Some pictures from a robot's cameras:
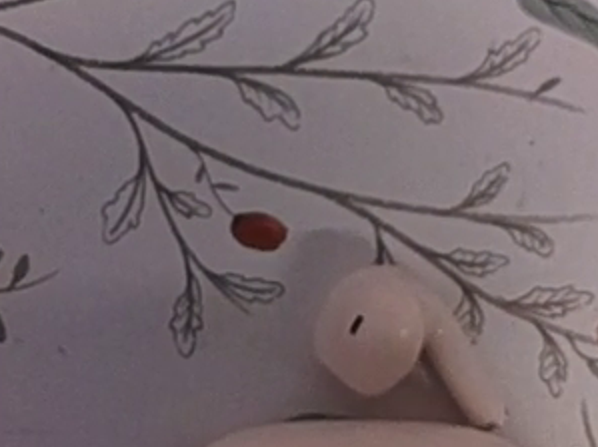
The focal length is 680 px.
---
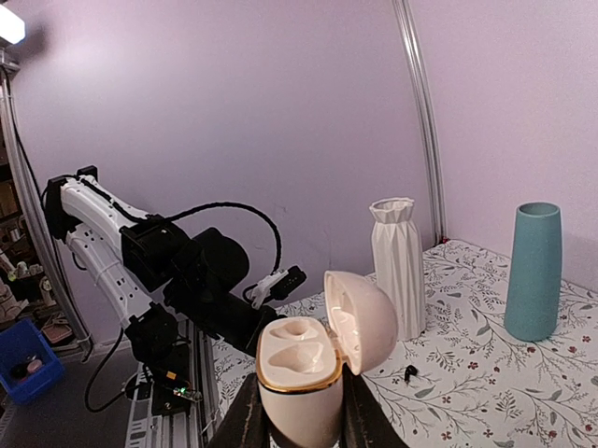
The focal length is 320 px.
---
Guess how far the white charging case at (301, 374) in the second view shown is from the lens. approx. 7.0 centimetres
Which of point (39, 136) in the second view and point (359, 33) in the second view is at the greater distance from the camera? point (359, 33) in the second view
